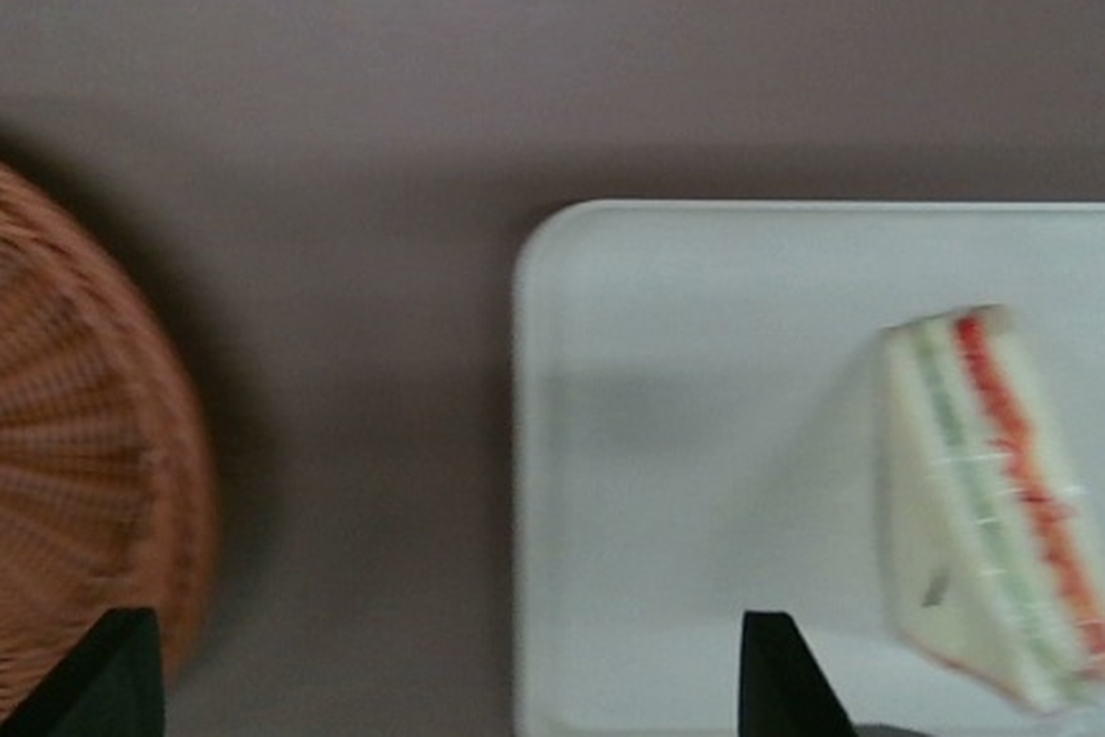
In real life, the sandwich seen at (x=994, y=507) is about 15 cm long.
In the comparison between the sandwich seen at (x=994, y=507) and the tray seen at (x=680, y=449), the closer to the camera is the sandwich.
